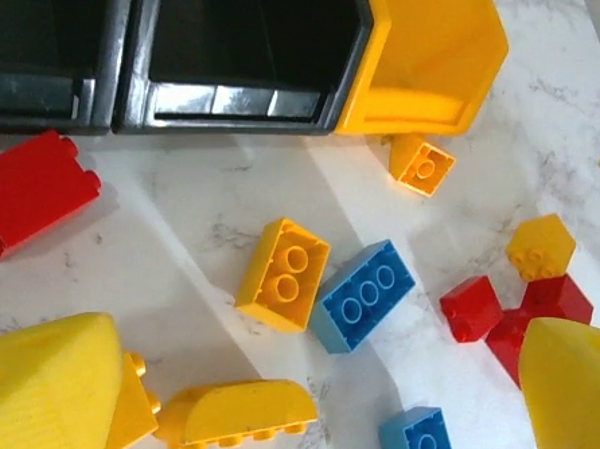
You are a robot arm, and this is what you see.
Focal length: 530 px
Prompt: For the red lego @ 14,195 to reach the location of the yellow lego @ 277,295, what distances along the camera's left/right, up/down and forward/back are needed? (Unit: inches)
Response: right by 3.6, down by 1.9 and forward by 2.4

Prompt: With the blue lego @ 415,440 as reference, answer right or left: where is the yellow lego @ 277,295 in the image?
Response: left

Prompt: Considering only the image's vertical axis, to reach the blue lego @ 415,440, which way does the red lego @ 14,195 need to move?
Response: down

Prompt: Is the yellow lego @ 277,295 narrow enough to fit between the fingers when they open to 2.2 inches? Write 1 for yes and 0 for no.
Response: 1

